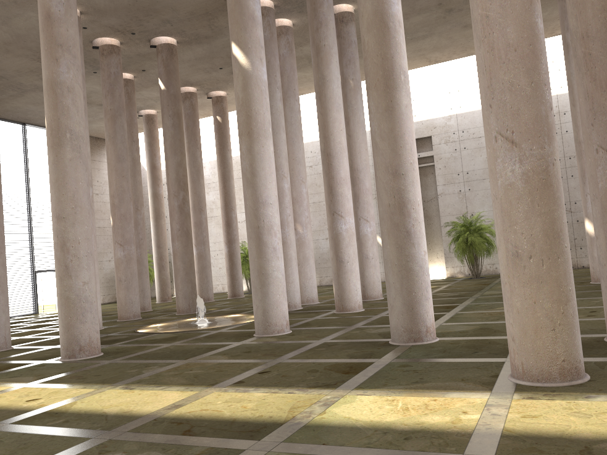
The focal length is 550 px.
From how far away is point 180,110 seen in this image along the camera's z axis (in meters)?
20.9

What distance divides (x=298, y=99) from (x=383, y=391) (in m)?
15.4

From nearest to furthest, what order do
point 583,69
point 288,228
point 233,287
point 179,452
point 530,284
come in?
point 179,452, point 530,284, point 583,69, point 288,228, point 233,287

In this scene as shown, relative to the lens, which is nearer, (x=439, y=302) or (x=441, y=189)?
(x=439, y=302)

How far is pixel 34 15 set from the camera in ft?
59.7

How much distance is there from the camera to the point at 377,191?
994 centimetres

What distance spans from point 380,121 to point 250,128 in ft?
12.5

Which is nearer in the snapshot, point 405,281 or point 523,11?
point 523,11

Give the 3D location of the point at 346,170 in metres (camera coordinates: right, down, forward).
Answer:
(1.26, -1.66, 15.96)

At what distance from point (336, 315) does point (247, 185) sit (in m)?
4.90

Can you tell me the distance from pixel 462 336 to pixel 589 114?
4.26 m

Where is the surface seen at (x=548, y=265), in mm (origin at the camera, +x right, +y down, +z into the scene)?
(2739, 422, 6130)

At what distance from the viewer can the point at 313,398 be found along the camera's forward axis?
6472 millimetres

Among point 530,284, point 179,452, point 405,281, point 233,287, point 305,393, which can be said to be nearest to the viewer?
point 179,452

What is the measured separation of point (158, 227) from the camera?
29.6 metres

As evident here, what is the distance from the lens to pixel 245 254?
30.5m

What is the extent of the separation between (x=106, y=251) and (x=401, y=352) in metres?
29.2

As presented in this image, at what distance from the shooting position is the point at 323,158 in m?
16.0

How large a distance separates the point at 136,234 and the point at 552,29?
790 inches

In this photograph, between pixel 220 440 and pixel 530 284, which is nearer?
pixel 220 440

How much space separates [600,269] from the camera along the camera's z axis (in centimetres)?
828

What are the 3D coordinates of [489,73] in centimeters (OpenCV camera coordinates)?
(220, -182, 647)

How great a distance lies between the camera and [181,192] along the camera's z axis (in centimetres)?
2057
